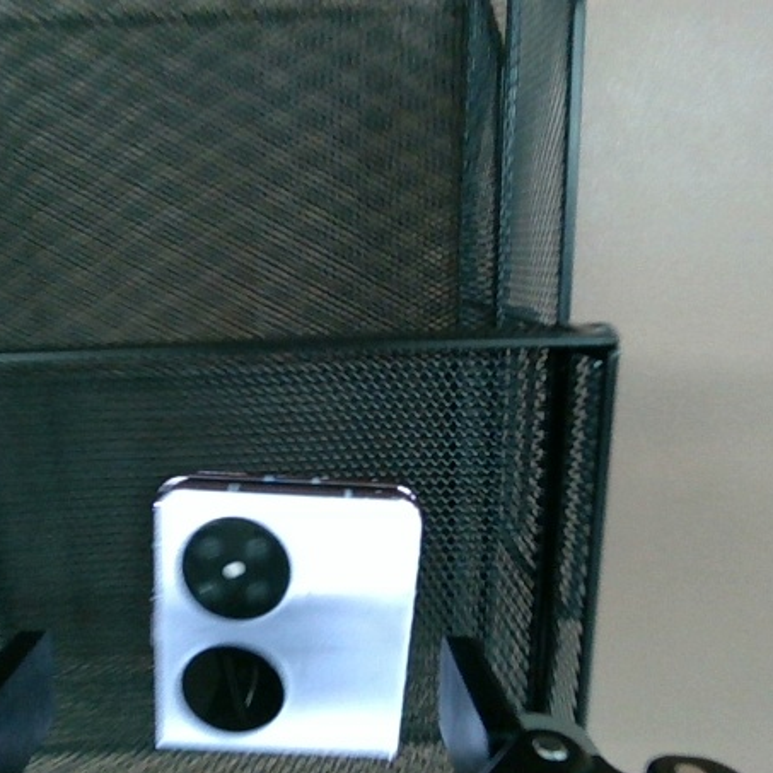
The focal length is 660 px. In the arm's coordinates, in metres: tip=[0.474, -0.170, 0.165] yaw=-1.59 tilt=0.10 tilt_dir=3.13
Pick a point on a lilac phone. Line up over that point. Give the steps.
Lilac phone: at (287, 618)
Where the gripper would land: (257, 599)
Gap right in the image ≈ 0.009 m
Gap up in the image ≈ -0.007 m
Image right, in the arm's axes = (cos(yaw), sin(yaw)) = (cos(-1.59), sin(-1.59)) = (-0.019, -1.000)
Image up, in the arm's axes = (-sin(yaw), cos(yaw)) = (1.000, -0.019)
Move = gap right × image right + gap up × image up = 0.009 × (-0.019, -1.000) + (-0.007) × (1.000, -0.019) = (-0.007, -0.009) m
Goal = tip + move = (0.474, -0.170) + (-0.007, -0.009) = (0.467, -0.179) m
Length of the move = √((-0.007)² + (-0.009)²) = 0.011 m
Lined up to begin with (within 0.02 m)? 0.011 < 0.02, so yes
